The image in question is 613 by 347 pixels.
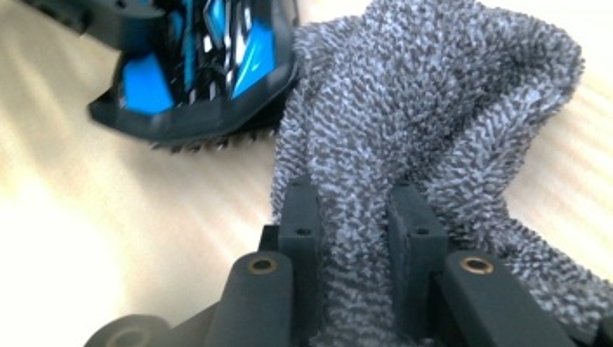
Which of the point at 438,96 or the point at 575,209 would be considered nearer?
the point at 438,96

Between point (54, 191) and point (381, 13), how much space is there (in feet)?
0.461

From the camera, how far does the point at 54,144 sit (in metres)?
0.161

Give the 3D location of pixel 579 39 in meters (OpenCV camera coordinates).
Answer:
(0.100, -0.049, 0.136)

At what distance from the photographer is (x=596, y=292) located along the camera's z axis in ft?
0.238

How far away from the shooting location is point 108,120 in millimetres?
116

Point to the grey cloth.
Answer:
[433,150]

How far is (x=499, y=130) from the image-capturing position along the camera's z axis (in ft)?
0.290

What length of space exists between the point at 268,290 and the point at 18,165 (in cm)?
15.5

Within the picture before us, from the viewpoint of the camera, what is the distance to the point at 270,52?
11.8 cm

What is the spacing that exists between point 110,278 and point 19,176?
0.217 feet

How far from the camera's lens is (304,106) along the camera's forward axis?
9.9cm

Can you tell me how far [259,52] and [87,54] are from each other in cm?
10.5

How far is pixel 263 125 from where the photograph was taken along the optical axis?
127 millimetres

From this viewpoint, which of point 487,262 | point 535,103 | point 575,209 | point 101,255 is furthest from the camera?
point 101,255

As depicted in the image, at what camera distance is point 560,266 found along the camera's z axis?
0.259 feet

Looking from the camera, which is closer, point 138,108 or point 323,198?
point 323,198

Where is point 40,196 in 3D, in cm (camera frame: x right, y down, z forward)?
(-10.6, 0.9, 15.2)
